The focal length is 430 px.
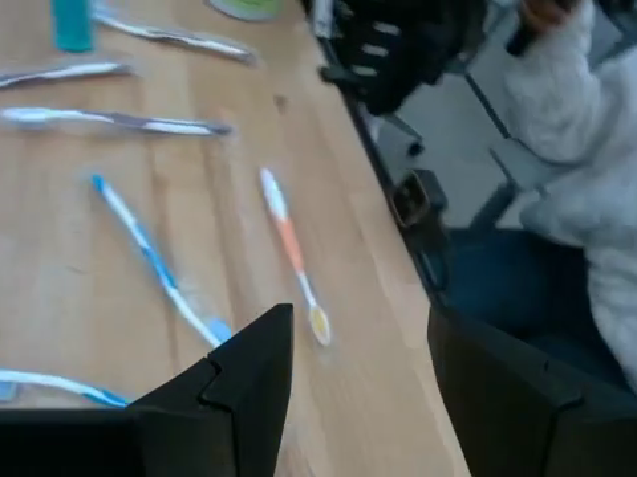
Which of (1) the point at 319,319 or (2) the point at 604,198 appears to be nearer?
(1) the point at 319,319

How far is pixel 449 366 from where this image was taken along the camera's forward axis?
0.304 ft

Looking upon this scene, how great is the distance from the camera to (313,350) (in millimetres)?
327

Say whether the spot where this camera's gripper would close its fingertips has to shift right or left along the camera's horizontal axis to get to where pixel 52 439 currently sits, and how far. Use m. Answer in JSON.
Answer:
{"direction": "left", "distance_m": 0.033}

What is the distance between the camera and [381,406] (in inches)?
12.61

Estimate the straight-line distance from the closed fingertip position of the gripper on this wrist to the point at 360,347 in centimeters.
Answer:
24.3

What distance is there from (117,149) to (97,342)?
0.565 feet

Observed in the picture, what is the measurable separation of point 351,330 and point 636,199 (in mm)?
360

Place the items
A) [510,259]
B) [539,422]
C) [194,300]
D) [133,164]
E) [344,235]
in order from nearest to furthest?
[539,422] < [194,300] < [133,164] < [344,235] < [510,259]

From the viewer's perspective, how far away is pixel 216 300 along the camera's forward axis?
32.1cm

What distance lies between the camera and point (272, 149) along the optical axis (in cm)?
43.3

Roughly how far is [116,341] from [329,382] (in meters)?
0.151

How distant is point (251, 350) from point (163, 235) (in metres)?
0.281

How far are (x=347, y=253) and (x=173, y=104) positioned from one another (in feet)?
0.733

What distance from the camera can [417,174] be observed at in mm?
413

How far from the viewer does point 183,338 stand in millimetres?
297

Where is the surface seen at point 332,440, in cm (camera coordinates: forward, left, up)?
(29.4, -0.9, -13.9)

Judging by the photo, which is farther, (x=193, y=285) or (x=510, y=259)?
(x=510, y=259)

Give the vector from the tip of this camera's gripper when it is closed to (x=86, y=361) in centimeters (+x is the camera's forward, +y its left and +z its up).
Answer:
(15.8, 15.6, -5.7)

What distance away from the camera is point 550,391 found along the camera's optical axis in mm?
62

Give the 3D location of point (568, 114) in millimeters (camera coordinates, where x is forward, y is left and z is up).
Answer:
(499, -292, 145)

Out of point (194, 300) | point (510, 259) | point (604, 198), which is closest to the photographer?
point (194, 300)

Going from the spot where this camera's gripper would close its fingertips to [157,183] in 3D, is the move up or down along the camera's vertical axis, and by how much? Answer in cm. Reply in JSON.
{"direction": "up", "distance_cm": 6.6}

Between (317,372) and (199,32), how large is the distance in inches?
16.11

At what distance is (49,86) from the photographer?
37.8 cm

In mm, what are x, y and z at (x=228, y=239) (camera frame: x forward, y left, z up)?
(356, 74, -1)
